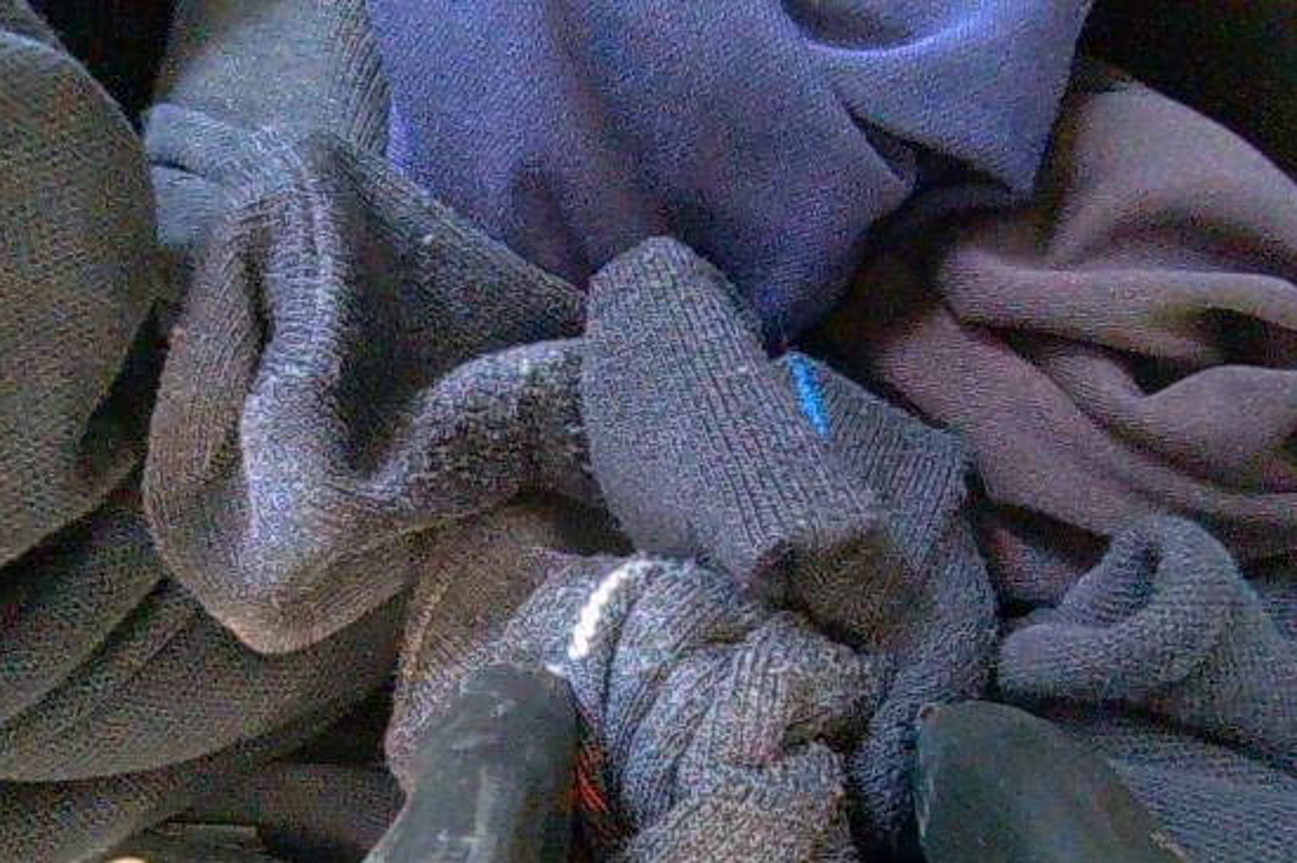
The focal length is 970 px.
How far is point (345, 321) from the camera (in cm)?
10.0
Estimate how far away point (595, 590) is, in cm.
9.8
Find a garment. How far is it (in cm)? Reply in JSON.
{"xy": [1163, 340], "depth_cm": 11.2}
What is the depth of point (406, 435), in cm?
10.2
